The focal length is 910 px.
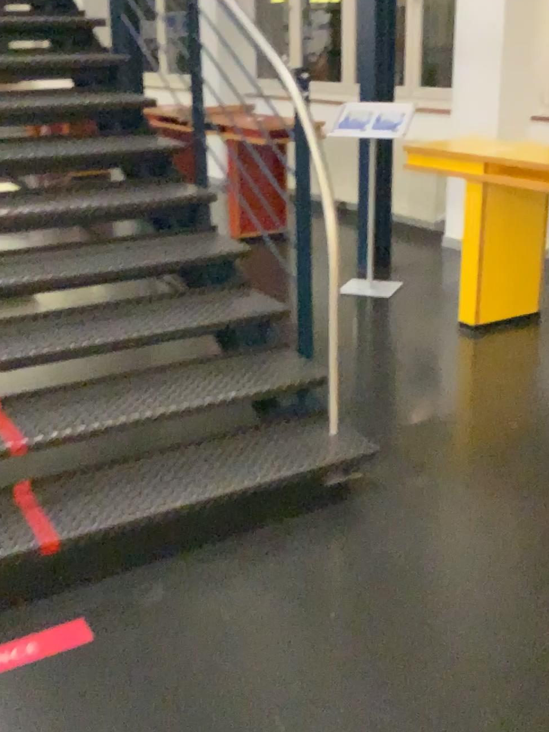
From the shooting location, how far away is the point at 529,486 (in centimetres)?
305

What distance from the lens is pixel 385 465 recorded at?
3.22 meters

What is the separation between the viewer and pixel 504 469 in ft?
10.4

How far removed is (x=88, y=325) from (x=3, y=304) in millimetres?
306

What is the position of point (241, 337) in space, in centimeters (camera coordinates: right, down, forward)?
(-13, -11, 364)

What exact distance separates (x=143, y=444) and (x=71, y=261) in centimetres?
74

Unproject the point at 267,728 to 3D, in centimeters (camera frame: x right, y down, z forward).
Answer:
(-2, 79, 201)

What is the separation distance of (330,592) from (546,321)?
106 inches

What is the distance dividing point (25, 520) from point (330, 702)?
1.00 meters

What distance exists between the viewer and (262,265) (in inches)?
141

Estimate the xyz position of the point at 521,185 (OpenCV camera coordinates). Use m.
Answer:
(1.14, -0.83, 4.15)

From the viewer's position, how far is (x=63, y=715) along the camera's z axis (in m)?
2.07

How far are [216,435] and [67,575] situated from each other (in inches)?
31.3

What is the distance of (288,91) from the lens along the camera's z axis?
3.09 meters

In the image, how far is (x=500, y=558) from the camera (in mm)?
2636

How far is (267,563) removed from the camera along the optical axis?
2.64 meters

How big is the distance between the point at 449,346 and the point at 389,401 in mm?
820

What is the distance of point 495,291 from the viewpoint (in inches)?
182
